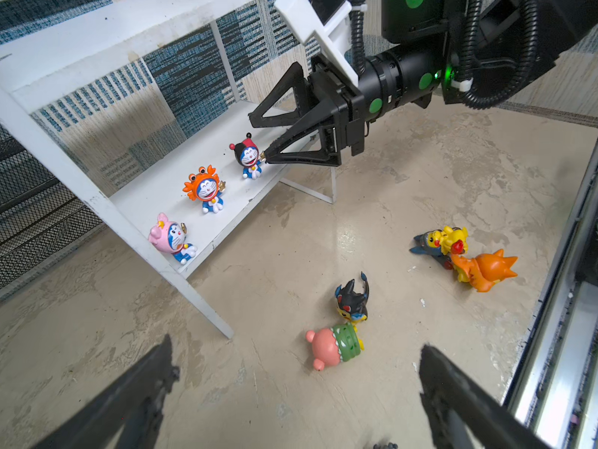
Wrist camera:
Estimate the camera's range to the orange toy at (488, 268).
A) 101 mm
B) 56 mm
C) 184 mm
D) 334 mm
D
Kindly provide the distance between the pink-and-green toy at (335, 346) and the black-hooded toy at (353, 303).
A) 52 mm
B) 32 mm
C) 19 mm
A
Measured from the camera, is the blue-hooded toy at (441, 240) farther than the pink-and-green toy at (335, 346)?
A) Yes
B) No
A
how far is it the surface at (205, 403) to the blue-hooded toy at (441, 240)
A) 776 mm
B) 383 mm
B
Depth estimate for the black-hooded toy at (353, 303), please.
A) 315 mm
B) 77 mm
C) 155 mm
D) 639 mm
A
What depth would a depth sensor at the camera report for the surface at (450, 49)?
A) 405 mm
B) 226 mm
B
Which has more distance from the camera: the surface at (471, 45) or the surface at (529, 281)?
A) the surface at (529, 281)
B) the surface at (471, 45)
A
Looking at this photo, is the surface at (218, 379) or the surface at (432, 26) farther from where the picture was taken?
A) the surface at (432, 26)
B) the surface at (218, 379)
B
